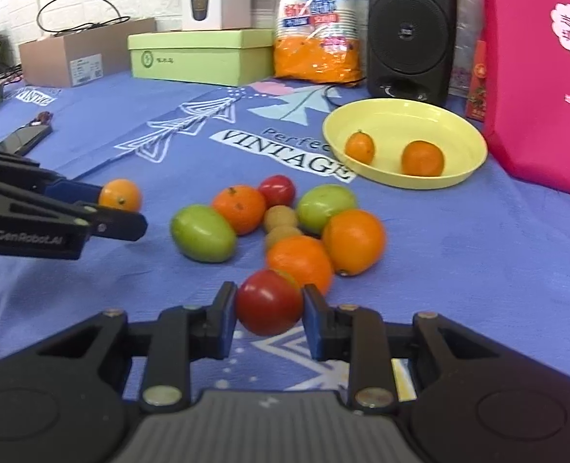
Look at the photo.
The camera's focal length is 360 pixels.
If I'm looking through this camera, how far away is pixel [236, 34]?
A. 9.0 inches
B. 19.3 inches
B. 19.3 inches
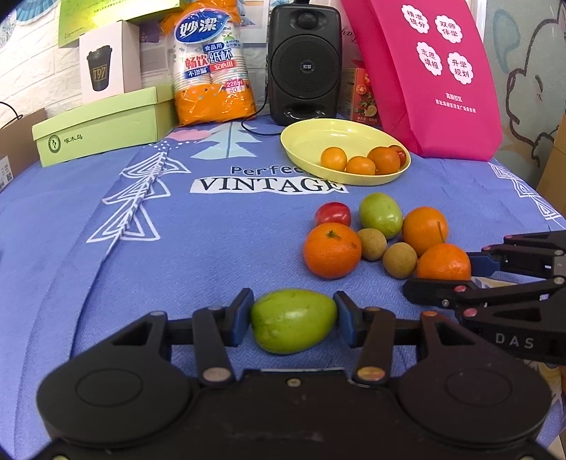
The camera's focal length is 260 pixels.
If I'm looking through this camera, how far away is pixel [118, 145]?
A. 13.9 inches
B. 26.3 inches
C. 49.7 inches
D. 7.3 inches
A. 13.9 inches
